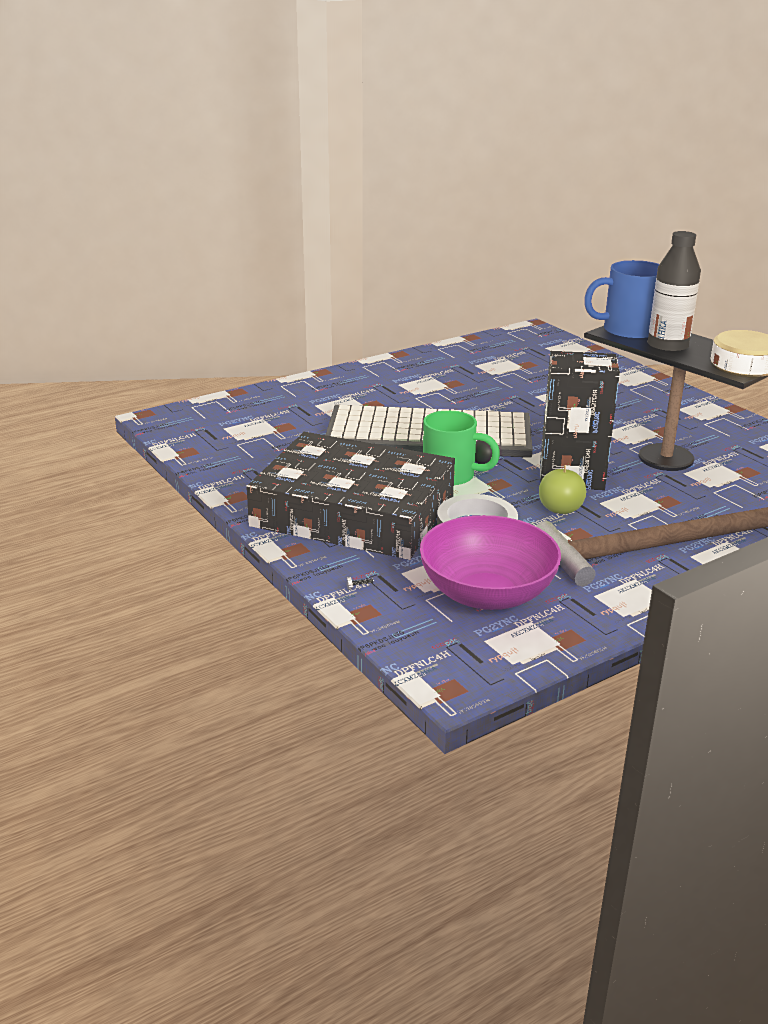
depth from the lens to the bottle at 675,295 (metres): 1.39
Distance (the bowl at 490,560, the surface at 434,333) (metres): 2.47
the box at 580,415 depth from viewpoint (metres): 1.39
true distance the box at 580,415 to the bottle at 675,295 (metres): 0.20
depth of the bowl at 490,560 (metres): 1.27
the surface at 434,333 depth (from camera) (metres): 3.64
